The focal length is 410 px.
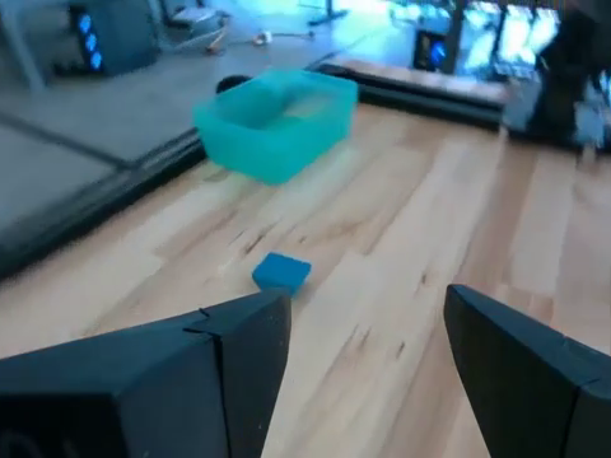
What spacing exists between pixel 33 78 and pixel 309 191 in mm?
3472

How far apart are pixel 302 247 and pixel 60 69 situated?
3.824m

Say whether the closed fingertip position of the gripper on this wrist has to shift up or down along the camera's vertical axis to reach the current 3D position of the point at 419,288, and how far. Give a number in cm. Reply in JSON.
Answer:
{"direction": "down", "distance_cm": 2.9}

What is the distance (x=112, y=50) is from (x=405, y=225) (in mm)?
3586

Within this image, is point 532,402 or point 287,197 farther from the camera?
point 287,197

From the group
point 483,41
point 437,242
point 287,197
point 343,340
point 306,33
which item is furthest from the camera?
point 306,33

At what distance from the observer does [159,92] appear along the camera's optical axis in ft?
10.185

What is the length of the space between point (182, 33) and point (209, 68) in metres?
0.835

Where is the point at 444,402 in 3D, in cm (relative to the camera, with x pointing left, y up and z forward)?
(-9.1, -11.3, 26.2)

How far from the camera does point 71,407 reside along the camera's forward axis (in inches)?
1.42

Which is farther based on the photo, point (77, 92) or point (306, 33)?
point (306, 33)

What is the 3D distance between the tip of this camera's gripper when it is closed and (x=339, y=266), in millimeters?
255

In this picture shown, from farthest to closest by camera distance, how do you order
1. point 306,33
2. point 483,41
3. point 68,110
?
point 306,33
point 68,110
point 483,41

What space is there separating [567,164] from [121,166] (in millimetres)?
2200

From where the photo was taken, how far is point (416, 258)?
1.208ft

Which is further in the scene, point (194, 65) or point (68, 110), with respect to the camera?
point (194, 65)

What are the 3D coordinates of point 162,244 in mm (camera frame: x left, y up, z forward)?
(133, -15, 392)

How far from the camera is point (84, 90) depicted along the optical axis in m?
3.123

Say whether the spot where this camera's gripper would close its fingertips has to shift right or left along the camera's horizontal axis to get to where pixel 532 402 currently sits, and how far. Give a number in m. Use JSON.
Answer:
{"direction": "right", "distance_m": 0.021}

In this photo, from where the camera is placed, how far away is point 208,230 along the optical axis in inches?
15.99

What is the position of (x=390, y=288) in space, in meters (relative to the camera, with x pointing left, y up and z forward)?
(-0.071, -0.050, 0.342)

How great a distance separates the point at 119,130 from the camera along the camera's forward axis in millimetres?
2600

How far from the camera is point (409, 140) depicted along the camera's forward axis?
1.798ft

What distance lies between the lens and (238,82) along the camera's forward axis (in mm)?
587

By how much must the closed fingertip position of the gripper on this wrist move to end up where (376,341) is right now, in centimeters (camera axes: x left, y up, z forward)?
(-3.6, -6.3, 19.3)

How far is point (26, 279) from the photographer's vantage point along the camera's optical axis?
1.181ft

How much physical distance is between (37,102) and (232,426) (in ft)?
11.598
